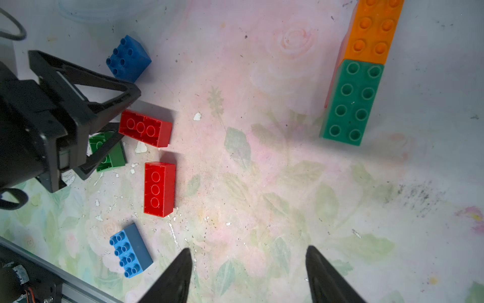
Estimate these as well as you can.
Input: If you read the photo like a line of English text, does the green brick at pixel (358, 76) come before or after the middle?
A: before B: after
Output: B: after
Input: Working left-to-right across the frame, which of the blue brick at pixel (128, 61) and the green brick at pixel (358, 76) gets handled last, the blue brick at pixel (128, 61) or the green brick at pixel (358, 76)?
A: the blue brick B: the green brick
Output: B: the green brick
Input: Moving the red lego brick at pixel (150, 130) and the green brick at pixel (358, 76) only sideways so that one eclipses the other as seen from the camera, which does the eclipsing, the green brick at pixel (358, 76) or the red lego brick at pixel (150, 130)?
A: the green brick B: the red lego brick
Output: A: the green brick
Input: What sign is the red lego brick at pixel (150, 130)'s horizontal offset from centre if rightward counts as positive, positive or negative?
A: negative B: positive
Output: A: negative
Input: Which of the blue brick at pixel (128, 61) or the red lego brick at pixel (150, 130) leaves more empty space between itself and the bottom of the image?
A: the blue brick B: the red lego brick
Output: A: the blue brick
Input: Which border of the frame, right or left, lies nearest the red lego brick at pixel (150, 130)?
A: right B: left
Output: B: left
